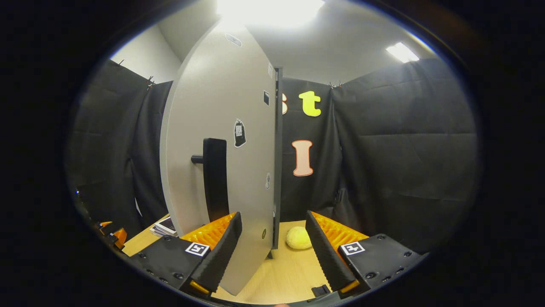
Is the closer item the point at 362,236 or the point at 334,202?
the point at 362,236

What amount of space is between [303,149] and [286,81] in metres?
0.741

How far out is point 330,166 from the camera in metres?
1.023

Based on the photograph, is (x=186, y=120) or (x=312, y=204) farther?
(x=312, y=204)

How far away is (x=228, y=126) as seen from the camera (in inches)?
7.35

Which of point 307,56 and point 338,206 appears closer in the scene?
point 338,206

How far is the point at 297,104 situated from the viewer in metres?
1.056

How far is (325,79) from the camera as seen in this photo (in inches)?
45.18

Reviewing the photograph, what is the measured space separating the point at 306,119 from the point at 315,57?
3.414ft

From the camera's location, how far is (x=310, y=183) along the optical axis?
1.027 m

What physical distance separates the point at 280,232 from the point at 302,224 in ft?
0.654

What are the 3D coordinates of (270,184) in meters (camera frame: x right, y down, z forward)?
(-0.006, 0.093, 0.385)

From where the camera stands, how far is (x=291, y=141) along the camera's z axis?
101.4cm

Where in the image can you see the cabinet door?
[221, 162]

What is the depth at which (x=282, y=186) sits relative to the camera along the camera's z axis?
3.200 feet

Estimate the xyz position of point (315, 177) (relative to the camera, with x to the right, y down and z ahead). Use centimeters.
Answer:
(34.2, 18.8, 103.6)

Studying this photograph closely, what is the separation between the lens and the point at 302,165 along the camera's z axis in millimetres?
1020

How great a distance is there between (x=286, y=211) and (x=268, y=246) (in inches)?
24.49
